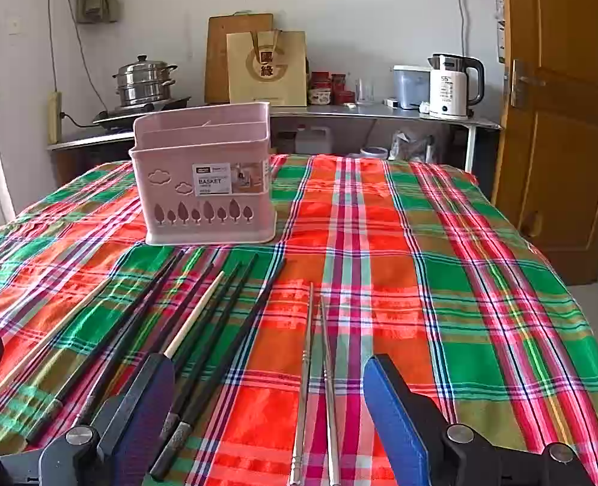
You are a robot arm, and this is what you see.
Depth-wise, pixel [485, 453] or pixel [101, 138]: which comes first? Pixel [485, 453]
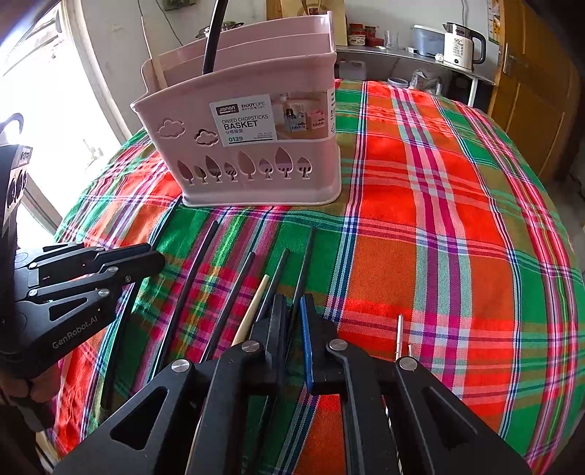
Depth-wise, pixel [350, 221] or pixel [429, 298]: which comes first? Pixel [429, 298]
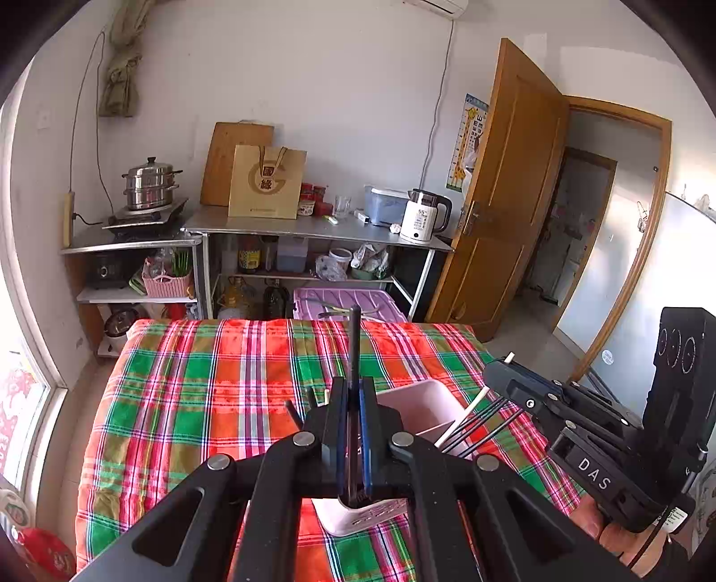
Depth-wise, pixel [394, 252] or pixel [372, 122]: which comes first? Pixel [372, 122]
